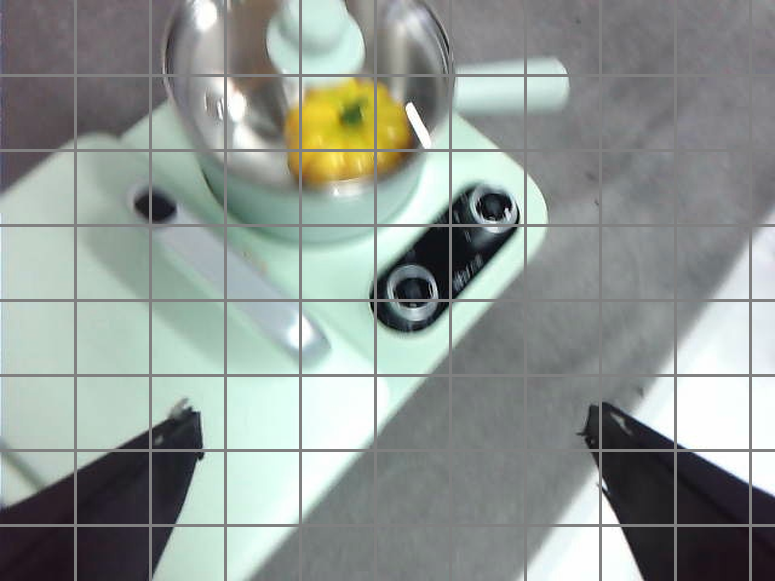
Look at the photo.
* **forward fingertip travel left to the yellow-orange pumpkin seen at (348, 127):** 23 cm
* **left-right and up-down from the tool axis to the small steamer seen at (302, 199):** 5 cm left and 2 cm up
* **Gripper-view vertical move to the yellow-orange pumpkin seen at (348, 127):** Up
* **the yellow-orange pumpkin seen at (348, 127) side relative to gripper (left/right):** Left
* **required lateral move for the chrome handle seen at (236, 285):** Left
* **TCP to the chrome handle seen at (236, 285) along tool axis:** 16 cm
